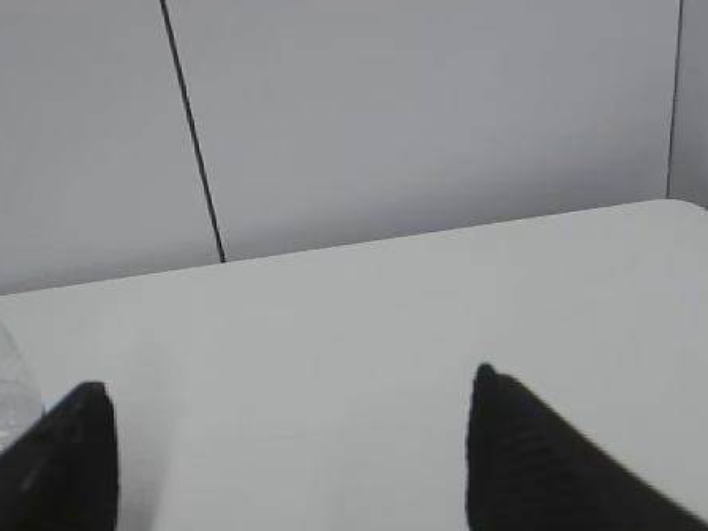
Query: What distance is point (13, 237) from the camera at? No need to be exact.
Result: 62 centimeters
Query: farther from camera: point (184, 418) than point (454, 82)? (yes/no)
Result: no
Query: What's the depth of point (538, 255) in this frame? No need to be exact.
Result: 59 centimeters
